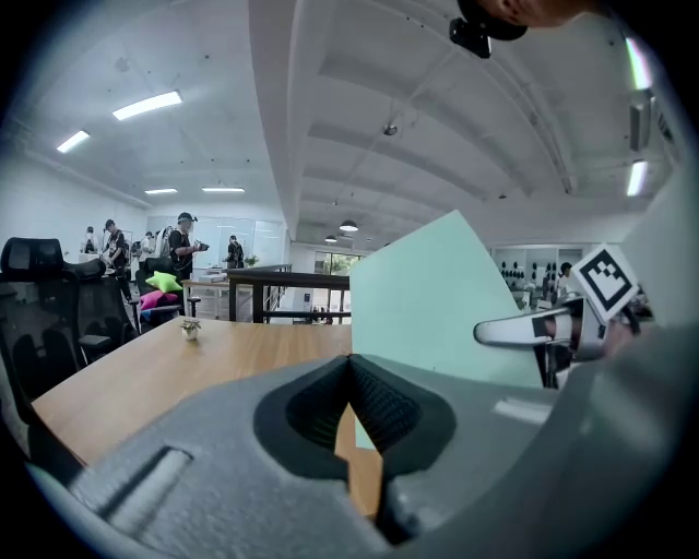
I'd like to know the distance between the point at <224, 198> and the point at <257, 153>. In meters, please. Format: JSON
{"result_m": 2.08}
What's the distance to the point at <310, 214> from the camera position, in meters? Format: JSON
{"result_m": 5.77}
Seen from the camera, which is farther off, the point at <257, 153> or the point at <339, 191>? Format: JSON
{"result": "point at <339, 191>"}
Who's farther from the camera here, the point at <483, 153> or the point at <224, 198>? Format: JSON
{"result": "point at <224, 198>"}
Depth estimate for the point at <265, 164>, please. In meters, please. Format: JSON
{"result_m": 3.64}
